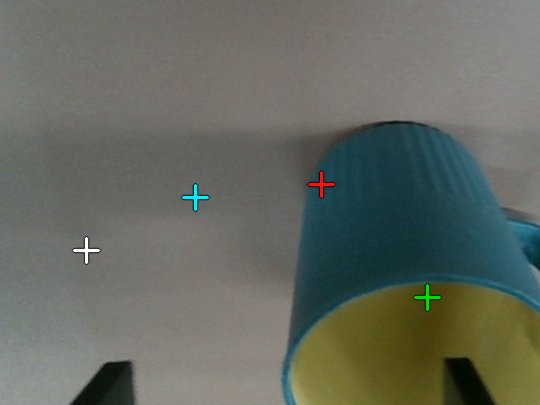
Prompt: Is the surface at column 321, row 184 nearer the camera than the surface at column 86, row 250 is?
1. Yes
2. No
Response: 1. Yes

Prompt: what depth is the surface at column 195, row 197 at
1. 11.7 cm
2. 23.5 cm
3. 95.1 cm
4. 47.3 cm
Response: 2. 23.5 cm

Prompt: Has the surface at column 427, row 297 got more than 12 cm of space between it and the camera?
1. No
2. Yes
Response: 2. Yes

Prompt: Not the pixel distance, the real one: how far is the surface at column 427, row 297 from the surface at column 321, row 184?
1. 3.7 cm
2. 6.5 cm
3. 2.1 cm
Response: 2. 6.5 cm

